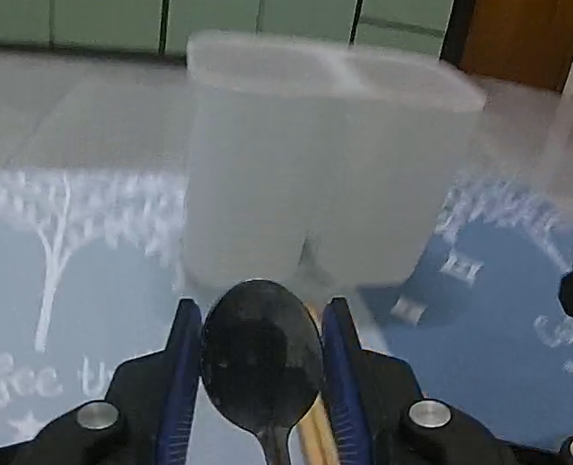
hey which is further back, the spot at (204, 349) or the spot at (130, 103)
Answer in JSON. Answer: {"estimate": "spot at (130, 103)"}
Calculate the distance from the spot at (204, 349) to the spot at (541, 190). Use m. Answer in JSON. Answer: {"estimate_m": 1.8}
Of the spot at (447, 12) and the spot at (135, 462), which sits deeper in the scene? Answer in JSON. Answer: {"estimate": "spot at (447, 12)"}
depth check: the spot at (541, 190) beyond the spot at (281, 436)? Answer in JSON. Answer: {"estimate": true}
Could you estimate how far the spot at (185, 108) is from the camera (m)? Answer in JSON. Answer: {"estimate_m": 1.7}
How much distance lies between the spot at (185, 108) and the spot at (135, 462), point to point (m)? Answer in JSON. Answer: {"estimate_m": 1.7}
Determine the distance from the spot at (130, 103) to the spot at (281, 436). Use m. Answer in JSON. Answer: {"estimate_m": 1.7}
